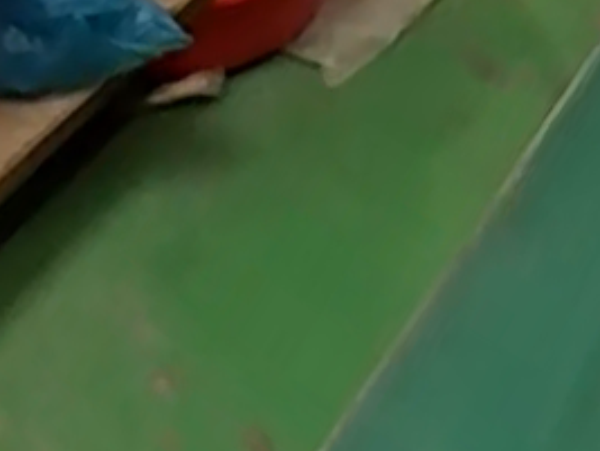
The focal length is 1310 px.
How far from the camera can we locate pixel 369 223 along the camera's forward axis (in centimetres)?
136.7

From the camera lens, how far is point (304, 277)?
1.34m

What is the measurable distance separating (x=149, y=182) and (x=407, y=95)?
31.0 cm

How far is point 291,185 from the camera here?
141.5cm

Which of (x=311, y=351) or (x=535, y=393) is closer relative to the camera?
(x=535, y=393)

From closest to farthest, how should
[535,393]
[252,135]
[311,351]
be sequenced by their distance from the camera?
[535,393]
[311,351]
[252,135]

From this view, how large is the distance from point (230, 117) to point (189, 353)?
0.32 meters

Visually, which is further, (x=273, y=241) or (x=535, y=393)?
(x=273, y=241)

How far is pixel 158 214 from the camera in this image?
1.43 meters

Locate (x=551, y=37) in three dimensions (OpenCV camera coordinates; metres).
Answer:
(0.289, -0.217, 1.529)

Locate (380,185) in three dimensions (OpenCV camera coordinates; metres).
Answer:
(0.086, -0.043, 1.402)

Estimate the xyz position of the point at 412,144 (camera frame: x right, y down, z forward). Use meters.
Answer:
(0.123, -0.089, 1.448)

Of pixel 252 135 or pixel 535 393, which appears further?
pixel 252 135

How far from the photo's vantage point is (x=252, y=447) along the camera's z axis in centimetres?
120.1

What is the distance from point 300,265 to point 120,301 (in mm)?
195

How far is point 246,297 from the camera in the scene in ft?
4.36

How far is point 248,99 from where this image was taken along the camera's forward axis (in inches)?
58.30

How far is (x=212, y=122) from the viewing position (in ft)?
4.79

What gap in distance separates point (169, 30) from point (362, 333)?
1.115 feet

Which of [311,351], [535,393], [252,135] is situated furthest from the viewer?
[252,135]

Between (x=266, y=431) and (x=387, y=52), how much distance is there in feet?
1.72

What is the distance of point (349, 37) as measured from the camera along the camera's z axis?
5.024 feet

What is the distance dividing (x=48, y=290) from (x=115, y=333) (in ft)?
0.34
